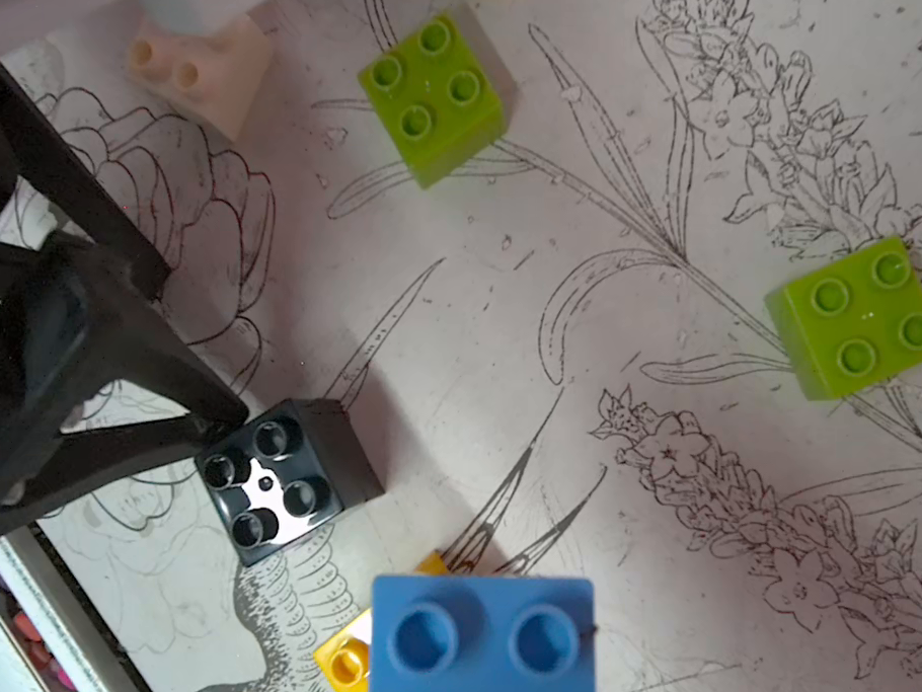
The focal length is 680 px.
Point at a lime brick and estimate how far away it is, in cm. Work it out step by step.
Location: (856, 322)
Endpoints: (831, 265), (881, 381)
Span in the image = sqrt((881 - 831)^2 + (381 - 265)^2) = 126 px
True span ≈ 3.1 cm
Depth = focal length * true span / span in the image = 680 * 3.1 / 126 = 16.7 cm
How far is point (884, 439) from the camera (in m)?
0.196
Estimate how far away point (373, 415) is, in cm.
21.5
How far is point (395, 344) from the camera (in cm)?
21.5
